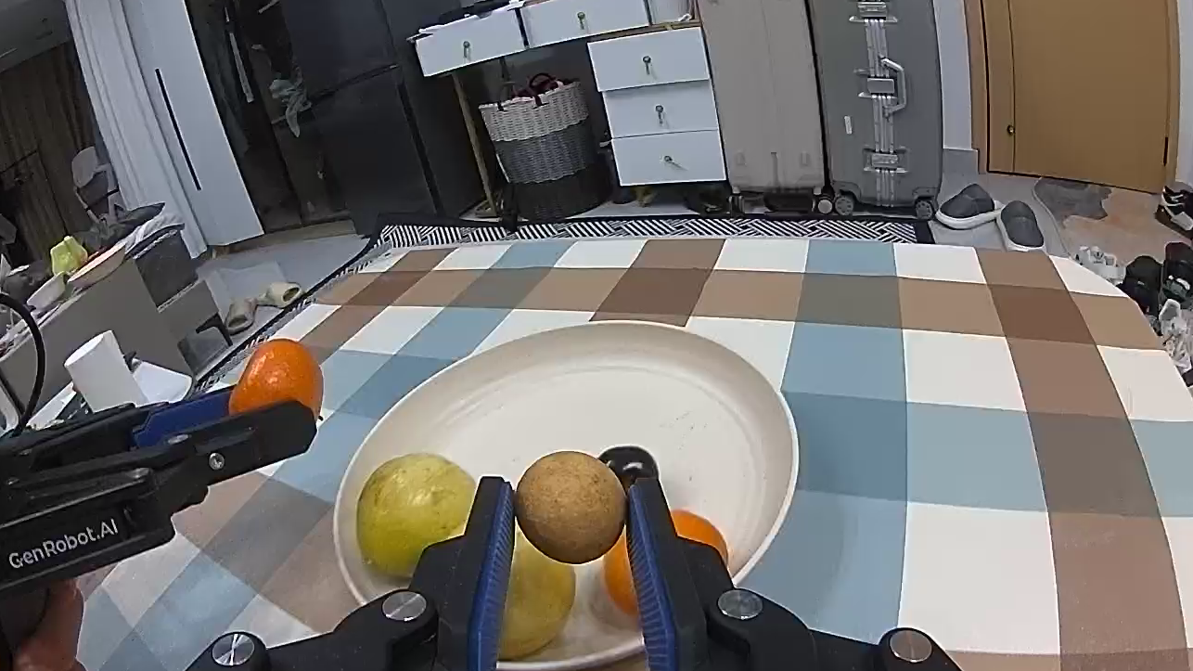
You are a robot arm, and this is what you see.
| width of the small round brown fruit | 0.9 inches |
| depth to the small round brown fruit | 4.4 inches |
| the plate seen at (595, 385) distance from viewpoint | 11.6 inches |
